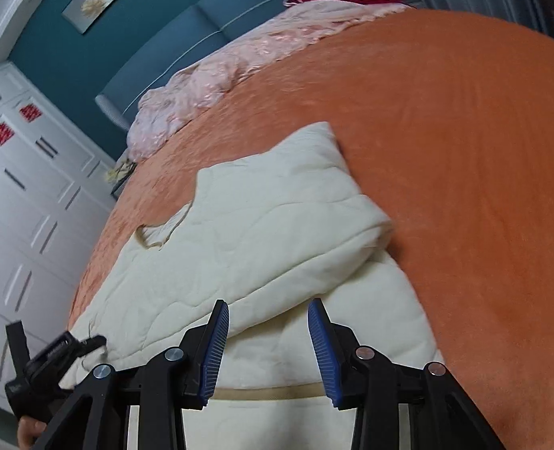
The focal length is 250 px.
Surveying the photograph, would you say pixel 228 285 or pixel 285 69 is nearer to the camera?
pixel 228 285

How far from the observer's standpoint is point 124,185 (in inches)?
64.25

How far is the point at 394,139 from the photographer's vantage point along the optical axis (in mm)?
244

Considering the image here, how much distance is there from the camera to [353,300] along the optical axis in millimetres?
140

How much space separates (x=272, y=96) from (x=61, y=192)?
161.4 centimetres

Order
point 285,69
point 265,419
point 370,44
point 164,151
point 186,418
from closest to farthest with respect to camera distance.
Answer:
point 265,419, point 186,418, point 370,44, point 285,69, point 164,151

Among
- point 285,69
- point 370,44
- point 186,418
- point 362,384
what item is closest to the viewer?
point 362,384

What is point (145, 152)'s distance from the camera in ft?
3.94

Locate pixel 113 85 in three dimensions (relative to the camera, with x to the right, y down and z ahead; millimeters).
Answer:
(-1147, -1040, 1297)

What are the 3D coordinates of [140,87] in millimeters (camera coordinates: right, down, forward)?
(-908, -969, 1323)

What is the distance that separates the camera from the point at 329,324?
9.5cm

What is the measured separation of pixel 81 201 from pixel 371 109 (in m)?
1.88

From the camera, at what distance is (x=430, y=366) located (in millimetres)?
64

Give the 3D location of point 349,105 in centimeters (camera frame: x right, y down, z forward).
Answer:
(11.3, -18.6, 34.3)

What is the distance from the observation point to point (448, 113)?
0.726 ft

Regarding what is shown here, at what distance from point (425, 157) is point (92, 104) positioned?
223.9 centimetres

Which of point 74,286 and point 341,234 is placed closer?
point 341,234

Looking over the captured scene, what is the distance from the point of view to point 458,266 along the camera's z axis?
0.13 m

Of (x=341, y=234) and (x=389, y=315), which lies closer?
(x=389, y=315)

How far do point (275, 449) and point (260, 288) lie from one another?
108mm

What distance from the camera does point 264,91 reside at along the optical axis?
669mm

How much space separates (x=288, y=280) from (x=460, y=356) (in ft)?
0.40

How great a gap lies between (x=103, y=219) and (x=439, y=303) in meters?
1.97
